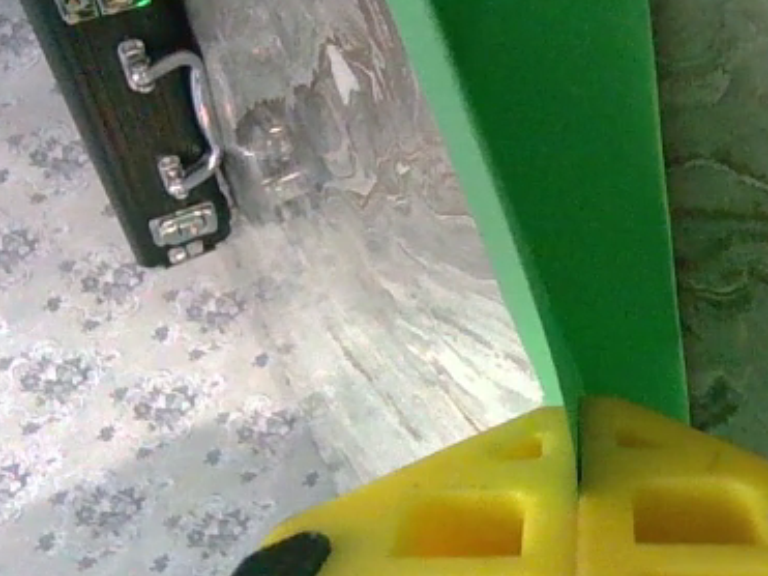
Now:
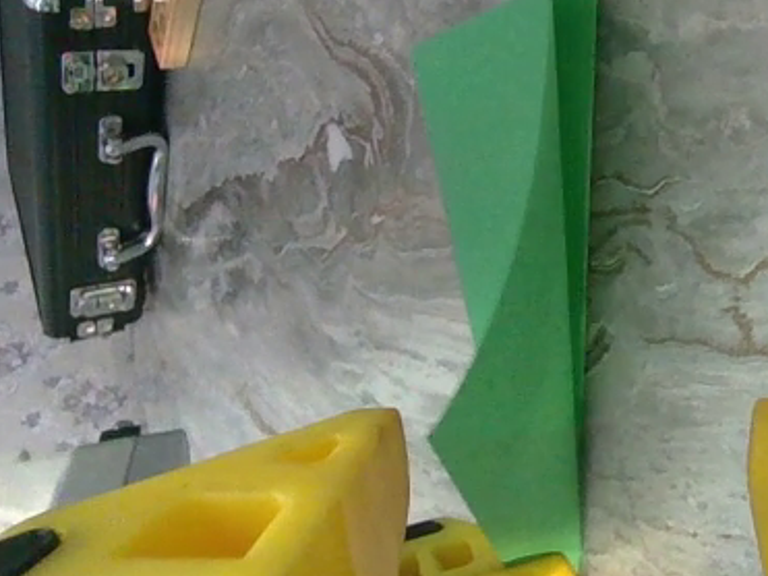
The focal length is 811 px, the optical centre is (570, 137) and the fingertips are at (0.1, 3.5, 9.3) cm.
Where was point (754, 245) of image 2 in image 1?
out of view
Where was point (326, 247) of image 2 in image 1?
[361, 192]
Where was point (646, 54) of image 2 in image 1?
out of view
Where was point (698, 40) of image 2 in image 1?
out of view
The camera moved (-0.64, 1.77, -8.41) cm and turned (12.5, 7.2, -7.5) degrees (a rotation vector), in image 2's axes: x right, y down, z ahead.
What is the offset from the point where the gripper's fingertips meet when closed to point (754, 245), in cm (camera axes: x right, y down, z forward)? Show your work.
Match in image 1: out of view, so can't triangulate
Estimated depth ~ 15.7 cm
Right of the camera = (x - centre x) * depth / focal length = (754 - 570) * 15.7 / 811 = 3.6 cm
Down from the camera = (y - centre y) * depth / focal length = (245 - 137) * 15.7 / 811 = 2.1 cm
Offset = (right, down, depth) - fingertips = (3.6, 2.1, 15.7) - (0.1, 3.5, 9.3) = (3.5, -1.4, 6.4) cm
Would the fingertips close on that exact spot? no
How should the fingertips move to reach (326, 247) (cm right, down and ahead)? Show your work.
Match in image 1: (361, 192)
Lens distortion: small
Without the rotation = (361, 192) rotated by (-12.5, -7.2, 7.5) degrees = (220, 344)
Disparity in x = 220 - 326 = -106 px
Pixels from centre = 220 - 570 = -350 px
Depth = (focal length * move right - pixels from centre * move ahead) / disparity = (811 * (-0.64) - (-350) * (-8.41)) / (-106) = (-519.04 - 2943.5) / (-106) = -3462.54 / (-106) = 32.7 cm
Right of the camera = (x - centre x) * depth / focal length = (326 - 570) * 32.7 / 811 = -9.8 cm
Down from the camera = (y - centre y) * depth / focal length = (247 - 137) * 32.7 / 811 = 4.4 cm
Offset = (right, down, depth) - fingertips = (-9.8, 4.4, 32.7) - (0.1, 3.5, 9.3) = (-9.9, 0.9, 23.4) cm
Would the fingertips close on that exact spot? no
